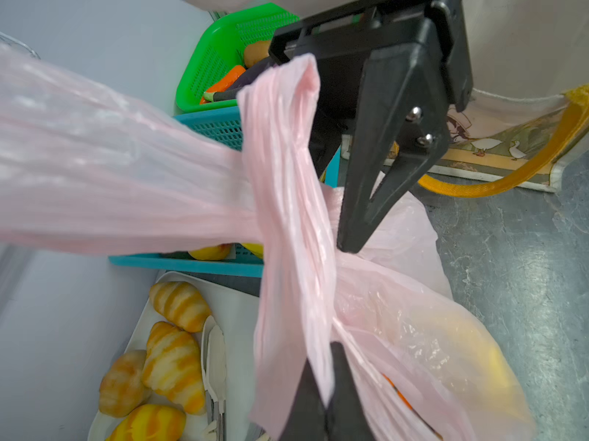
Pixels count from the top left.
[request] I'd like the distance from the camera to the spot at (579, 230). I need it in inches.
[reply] 10.9 in
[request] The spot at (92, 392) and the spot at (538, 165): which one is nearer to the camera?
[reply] the spot at (538, 165)
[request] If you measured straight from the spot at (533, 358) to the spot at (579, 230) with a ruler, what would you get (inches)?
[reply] 6.5 in
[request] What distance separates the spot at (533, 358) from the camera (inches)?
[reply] 10.1 in
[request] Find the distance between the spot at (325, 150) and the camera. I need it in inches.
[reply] 6.4 in
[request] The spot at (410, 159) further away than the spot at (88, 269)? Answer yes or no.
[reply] no
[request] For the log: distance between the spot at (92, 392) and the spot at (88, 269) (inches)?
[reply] 7.5 in
